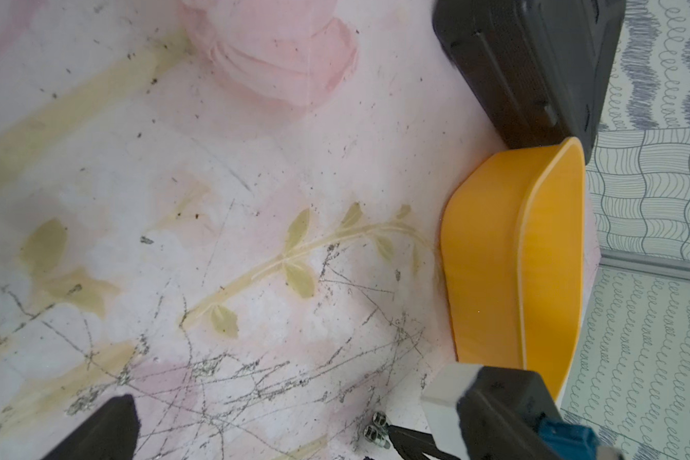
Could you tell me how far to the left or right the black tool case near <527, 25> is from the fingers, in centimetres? Right: 14.4 cm
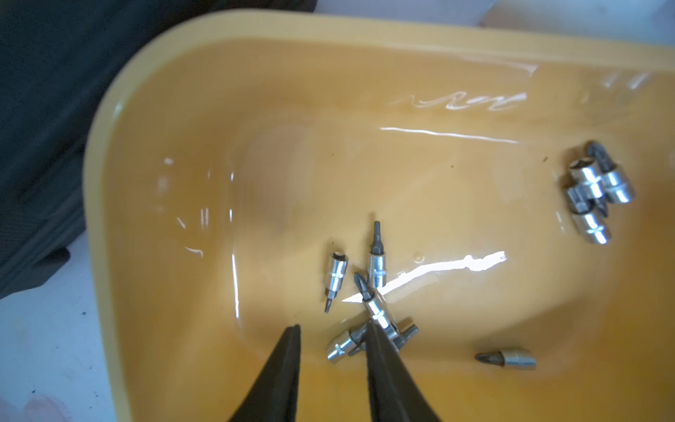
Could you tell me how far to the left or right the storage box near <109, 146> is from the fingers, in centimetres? Left: 5.9 cm
